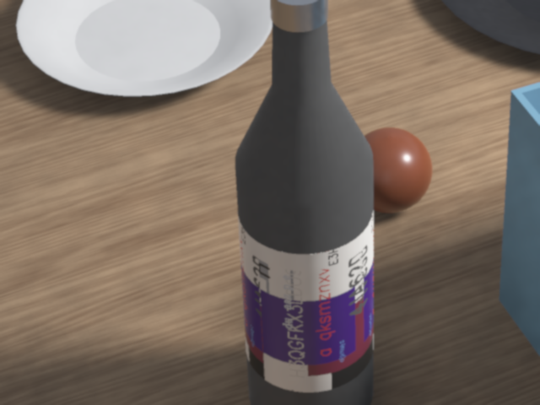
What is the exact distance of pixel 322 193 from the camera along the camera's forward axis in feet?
3.544

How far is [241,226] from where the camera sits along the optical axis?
3.691ft

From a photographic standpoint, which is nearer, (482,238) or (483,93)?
(482,238)

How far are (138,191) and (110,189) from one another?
0.063 feet

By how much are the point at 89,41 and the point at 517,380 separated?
45.1 cm

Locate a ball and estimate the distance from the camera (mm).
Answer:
(398, 169), 1313 mm

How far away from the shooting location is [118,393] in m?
1.237

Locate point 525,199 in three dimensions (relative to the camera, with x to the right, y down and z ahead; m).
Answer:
(0.151, -0.002, 1.200)

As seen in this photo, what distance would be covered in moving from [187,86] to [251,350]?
295mm

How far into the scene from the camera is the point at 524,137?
1174mm

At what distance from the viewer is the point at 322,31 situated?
1.042 m

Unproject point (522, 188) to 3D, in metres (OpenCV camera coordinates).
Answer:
(0.150, -0.008, 1.199)

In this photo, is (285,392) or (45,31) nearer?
(285,392)

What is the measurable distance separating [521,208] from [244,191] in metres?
0.198

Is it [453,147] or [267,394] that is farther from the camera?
[453,147]

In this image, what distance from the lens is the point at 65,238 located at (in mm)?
1344

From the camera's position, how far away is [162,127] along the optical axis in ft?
4.682

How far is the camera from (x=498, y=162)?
138.7 cm
